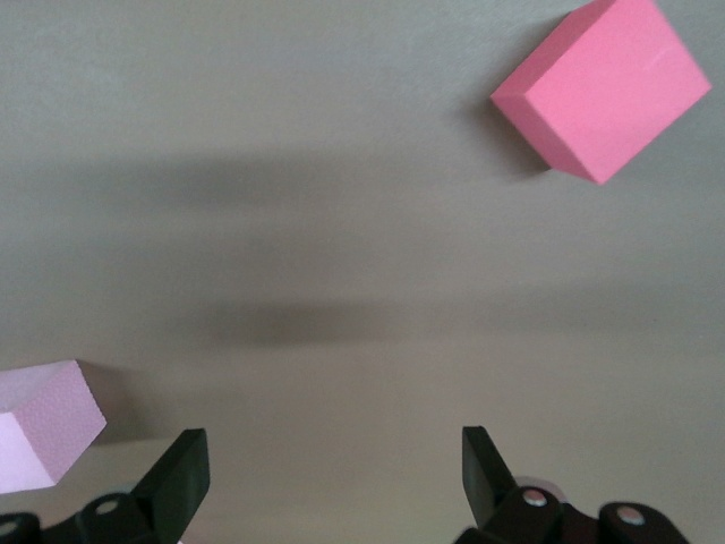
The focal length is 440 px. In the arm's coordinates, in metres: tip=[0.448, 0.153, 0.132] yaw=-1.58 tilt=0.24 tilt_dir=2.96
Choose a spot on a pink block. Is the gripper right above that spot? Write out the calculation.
Pink block: at (40, 426)
Where the gripper would land: (354, 294)
Offset right in the picture ≈ -0.197 m
Offset up in the picture ≈ -0.070 m
Picture right, in the arm's axes = (cos(yaw), sin(yaw)) = (cos(-1.58), sin(-1.58)) = (-0.009, -1.000)
Picture up, in the arm's axes = (-sin(yaw), cos(yaw)) = (1.000, -0.009)
Move = offset right * picture right + offset up * picture up = -0.197 * (-0.009, -1.000) + (-0.070) * (1.000, -0.009) = (-0.068, 0.198) m
New position = tip + move = (0.448, 0.153) + (-0.068, 0.198) = (0.380, 0.351) m
Distance to move = sqrt((-0.068)^2 + 0.198^2) = 0.209 m
Lined up (within 0.02 m)? 0.209 >= 0.02, so no
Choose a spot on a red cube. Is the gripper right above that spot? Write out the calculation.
Red cube: at (600, 85)
Where the gripper would land: (354, 294)
Offset right in the picture ≈ 0.114 m
Offset up in the picture ≈ 0.123 m
Picture right, in the arm's axes = (cos(yaw), sin(yaw)) = (cos(-1.58), sin(-1.58)) = (-0.009, -1.000)
Picture up, in the arm's axes = (-sin(yaw), cos(yaw)) = (1.000, -0.009)
Move = offset right * picture right + offset up * picture up = 0.114 * (-0.009, -1.000) + 0.123 * (1.000, -0.009) = (0.122, -0.115) m
New position = tip + move = (0.448, 0.153) + (0.122, -0.115) = (0.570, 0.038) m
Distance to move = sqrt(0.122^2 + (-0.115)^2) = 0.168 m
Lined up (within 0.02 m)? 0.168 >= 0.02, so no
